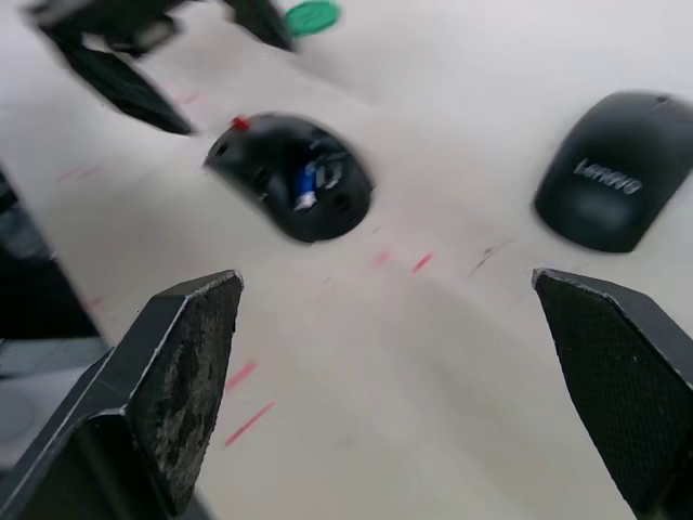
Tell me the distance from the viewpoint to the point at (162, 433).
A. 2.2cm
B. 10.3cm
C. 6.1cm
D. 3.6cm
C
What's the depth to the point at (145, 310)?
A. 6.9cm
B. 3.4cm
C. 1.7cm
A
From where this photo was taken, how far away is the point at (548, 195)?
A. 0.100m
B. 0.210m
B
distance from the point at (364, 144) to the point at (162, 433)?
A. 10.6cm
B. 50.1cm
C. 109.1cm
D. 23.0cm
D
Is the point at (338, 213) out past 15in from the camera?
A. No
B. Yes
A
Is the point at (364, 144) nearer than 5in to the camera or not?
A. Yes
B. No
B
